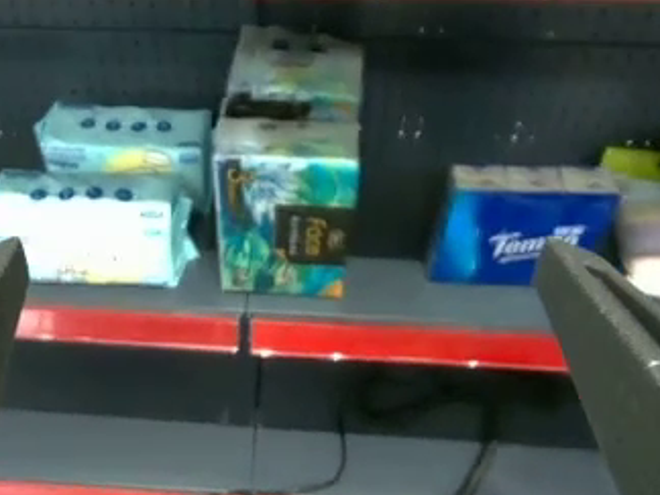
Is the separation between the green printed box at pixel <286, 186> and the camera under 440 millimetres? no
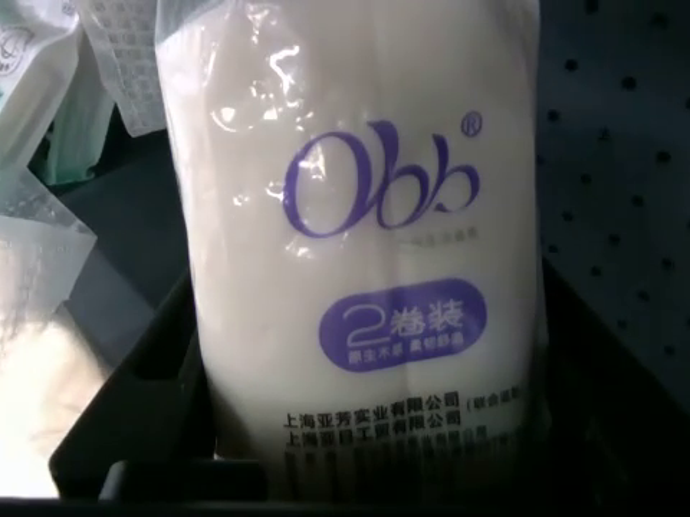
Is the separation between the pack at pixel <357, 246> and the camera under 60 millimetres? no
